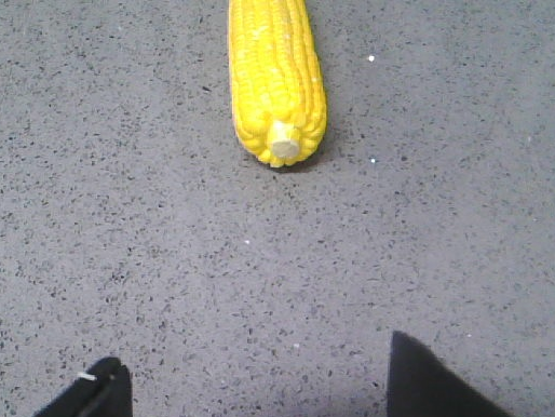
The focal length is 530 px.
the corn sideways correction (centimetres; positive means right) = 0.9
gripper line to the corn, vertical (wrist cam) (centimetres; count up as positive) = 4.9
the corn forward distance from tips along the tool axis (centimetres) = 17.7
